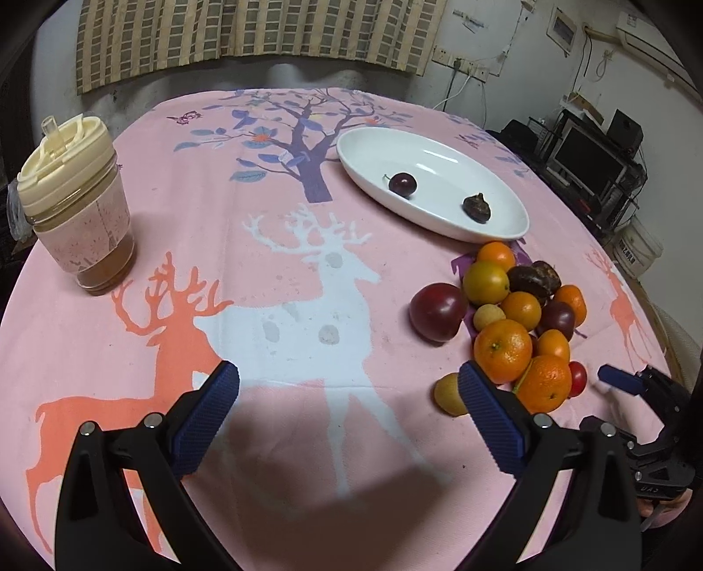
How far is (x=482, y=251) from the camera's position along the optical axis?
0.741 feet

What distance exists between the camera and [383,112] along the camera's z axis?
530 millimetres

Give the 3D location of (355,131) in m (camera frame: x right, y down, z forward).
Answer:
(0.010, -0.211, 0.319)

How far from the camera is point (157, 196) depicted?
21.5 cm

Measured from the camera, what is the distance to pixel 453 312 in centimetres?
16.1

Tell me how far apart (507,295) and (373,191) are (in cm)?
14.8

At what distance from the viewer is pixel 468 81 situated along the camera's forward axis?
3.052 ft

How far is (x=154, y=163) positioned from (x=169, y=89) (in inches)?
34.20

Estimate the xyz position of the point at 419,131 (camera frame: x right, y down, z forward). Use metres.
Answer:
(0.150, -0.330, 0.482)

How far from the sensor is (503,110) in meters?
1.06

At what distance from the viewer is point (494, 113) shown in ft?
3.53

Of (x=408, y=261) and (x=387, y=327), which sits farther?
(x=408, y=261)

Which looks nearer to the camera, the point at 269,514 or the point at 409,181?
the point at 269,514

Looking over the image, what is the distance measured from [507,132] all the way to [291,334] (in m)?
1.45

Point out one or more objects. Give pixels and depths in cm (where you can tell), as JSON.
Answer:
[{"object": "monitor", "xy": [584, 154]}, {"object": "lidded drink cup", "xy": [76, 207]}, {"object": "dish", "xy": [439, 154], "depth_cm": 37.5}]

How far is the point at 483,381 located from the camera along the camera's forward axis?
89 mm

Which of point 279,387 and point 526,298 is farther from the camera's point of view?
point 526,298

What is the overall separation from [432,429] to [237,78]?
118.2cm
